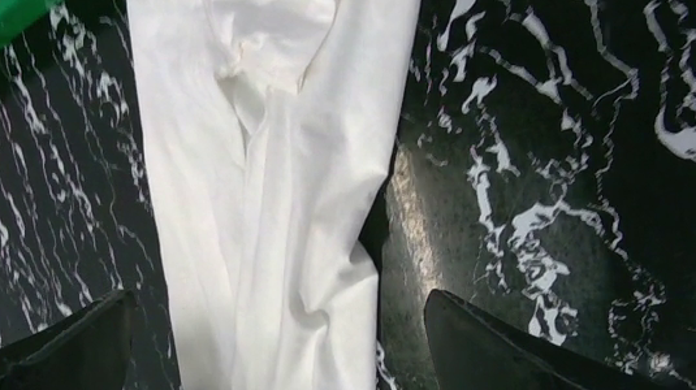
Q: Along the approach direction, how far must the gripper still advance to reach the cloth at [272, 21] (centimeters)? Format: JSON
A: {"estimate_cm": 24.2}
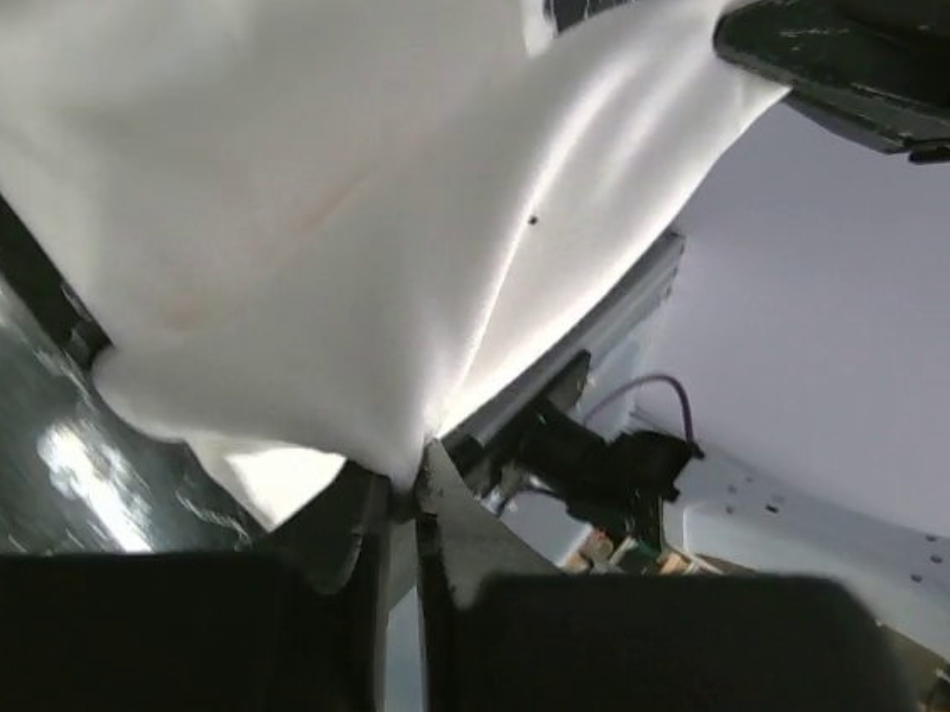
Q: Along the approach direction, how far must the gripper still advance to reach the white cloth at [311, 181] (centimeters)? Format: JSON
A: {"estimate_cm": 13.2}
